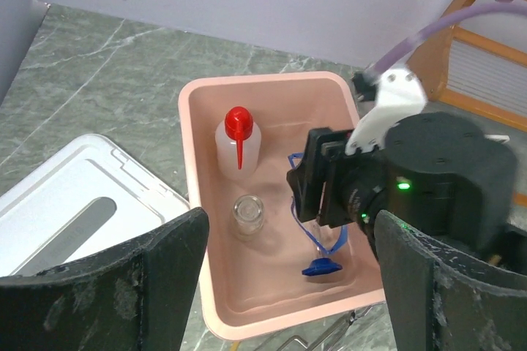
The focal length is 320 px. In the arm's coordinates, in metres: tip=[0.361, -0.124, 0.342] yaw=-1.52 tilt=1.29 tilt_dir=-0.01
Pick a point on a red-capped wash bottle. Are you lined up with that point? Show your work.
Red-capped wash bottle: at (238, 133)
Where the gripper would land if it went straight down: (246, 276)
Error right in the image ~ -0.029 m
Error up in the image ~ 0.144 m
Image right, in the arm's axes = (cos(yaw), sin(yaw)) = (cos(-1.52), sin(-1.52)) = (0.051, -0.999)
Image up, in the arm's axes = (-sin(yaw), cos(yaw)) = (0.999, 0.051)
Move = error right * image right + error up * image up = -0.029 * (0.051, -0.999) + 0.144 * (0.999, 0.051) = (0.142, 0.036) m
New position = tip + move = (0.361, -0.124) + (0.142, 0.036) = (0.503, -0.088) m
Length of the move = sqrt(0.142**2 + 0.036**2) = 0.146 m
Lined up (within 0.02 m)? 0.146 >= 0.02, so no
